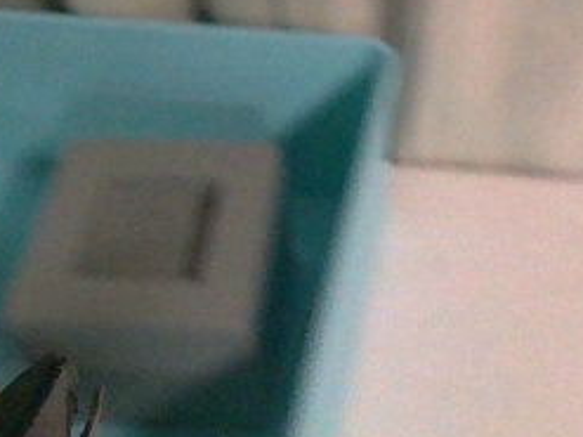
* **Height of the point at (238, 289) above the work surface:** 0.09 m
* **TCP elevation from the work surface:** 0.28 m
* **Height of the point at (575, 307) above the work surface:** 0.00 m
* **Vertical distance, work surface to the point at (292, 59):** 0.10 m
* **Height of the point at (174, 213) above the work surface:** 0.08 m
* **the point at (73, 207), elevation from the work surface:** 0.08 m
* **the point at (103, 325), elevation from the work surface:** 0.08 m
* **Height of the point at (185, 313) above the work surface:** 0.08 m
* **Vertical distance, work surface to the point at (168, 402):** 0.03 m
